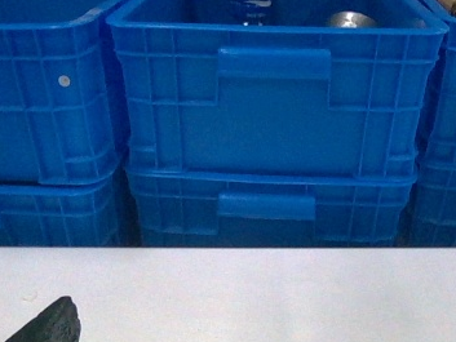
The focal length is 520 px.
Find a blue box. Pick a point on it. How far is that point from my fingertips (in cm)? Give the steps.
Where the fingertips would meet: pixel (296, 305), depth ≈ 10.0 cm
Blue box: pixel (297, 96), depth ≈ 49.8 cm
Ahead = object depth - fingertip depth = 49.8 - 10.0 = 39.8 cm
Right of the fingertips ≈ 3.6 cm
Down from the fingertips ≈ -11.0 cm
Total distance = √(ahead² + right² + down²) = √(39.8² + 3.6² + (-11.0)²) = 41.4 cm
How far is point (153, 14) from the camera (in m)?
0.613
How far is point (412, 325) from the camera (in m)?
0.439
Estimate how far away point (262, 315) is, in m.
0.448
